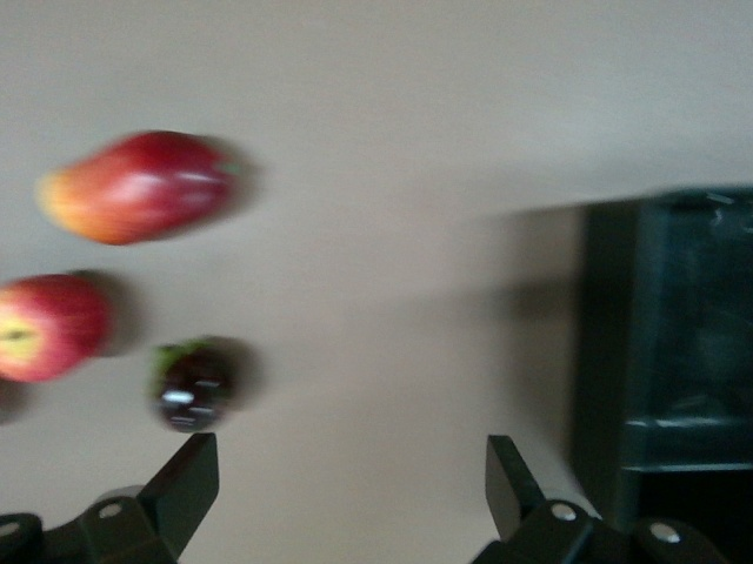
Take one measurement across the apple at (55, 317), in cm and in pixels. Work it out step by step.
Real size ≈ 6.9 cm
Edges: (55, 275), (55, 377)
Size in pixels = 377 - 275 = 102 px
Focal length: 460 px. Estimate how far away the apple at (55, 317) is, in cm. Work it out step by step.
Depth = focal length × real size / size in pixels = 460 × 6.9 / 102 = 31.1 cm
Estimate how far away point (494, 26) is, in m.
0.306
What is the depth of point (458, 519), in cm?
38.7
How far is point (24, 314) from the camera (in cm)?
28.5
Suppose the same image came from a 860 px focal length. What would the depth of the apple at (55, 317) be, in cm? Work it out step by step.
Depth = focal length × real size / size in pixels = 860 × 6.9 / 102 = 58.2 cm
